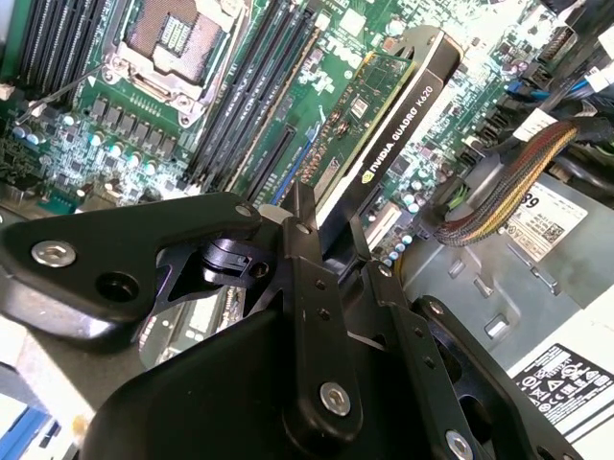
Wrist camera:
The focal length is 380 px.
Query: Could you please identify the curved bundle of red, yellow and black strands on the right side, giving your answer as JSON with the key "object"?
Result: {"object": "bundle of cables"}
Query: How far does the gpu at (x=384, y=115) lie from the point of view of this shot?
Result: 12.3cm
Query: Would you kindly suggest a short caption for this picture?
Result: Black gripper working inside an open computer
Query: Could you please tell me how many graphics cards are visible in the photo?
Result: There is one graphics card visible.
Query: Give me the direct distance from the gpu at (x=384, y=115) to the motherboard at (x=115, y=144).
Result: 22.4cm
